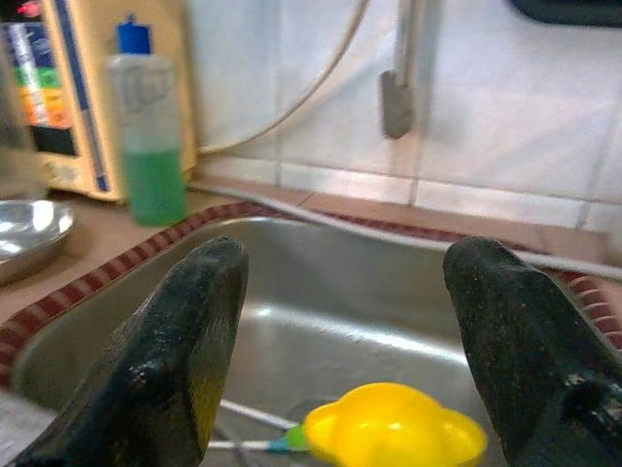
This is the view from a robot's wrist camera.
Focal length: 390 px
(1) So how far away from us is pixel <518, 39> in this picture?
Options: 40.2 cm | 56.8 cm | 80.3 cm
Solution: 40.2 cm
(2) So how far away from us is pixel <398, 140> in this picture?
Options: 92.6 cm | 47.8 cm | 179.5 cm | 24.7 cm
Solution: 47.8 cm
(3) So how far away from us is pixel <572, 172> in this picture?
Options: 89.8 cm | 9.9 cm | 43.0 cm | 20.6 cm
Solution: 43.0 cm
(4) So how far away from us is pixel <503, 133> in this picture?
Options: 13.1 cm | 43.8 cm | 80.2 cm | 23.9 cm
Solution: 43.8 cm
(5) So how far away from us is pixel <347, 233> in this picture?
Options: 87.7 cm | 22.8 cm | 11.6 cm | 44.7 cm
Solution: 44.7 cm
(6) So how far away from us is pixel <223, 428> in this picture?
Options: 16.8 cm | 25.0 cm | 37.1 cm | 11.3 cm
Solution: 37.1 cm
